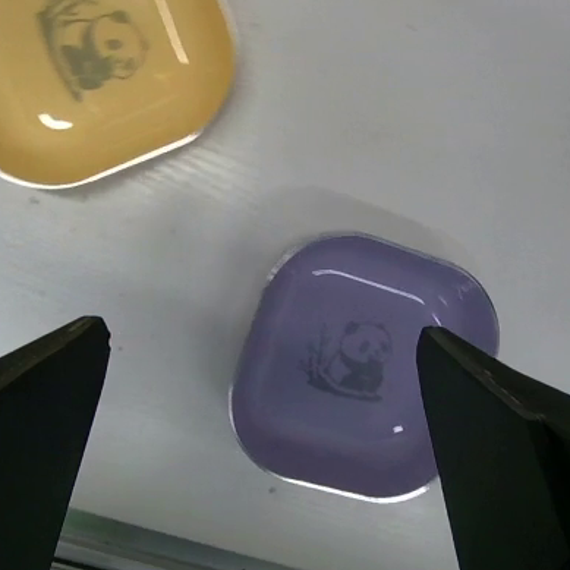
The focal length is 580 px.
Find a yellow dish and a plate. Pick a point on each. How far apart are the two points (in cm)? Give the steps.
Yellow dish: pixel (72, 35), depth ≈ 30.1 cm
Plate: pixel (327, 403), depth ≈ 34.9 cm
Gap in the image plane ≈ 24.6 cm
Depth gap = 34.9 − 30.1 = 4.8 cm
Total distance = √(gap in the image plane² + depth gap²) = √(24.6² + 4.8²) = 25.1 cm
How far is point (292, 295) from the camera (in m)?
0.335
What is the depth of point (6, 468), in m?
0.097
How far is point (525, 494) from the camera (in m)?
0.083
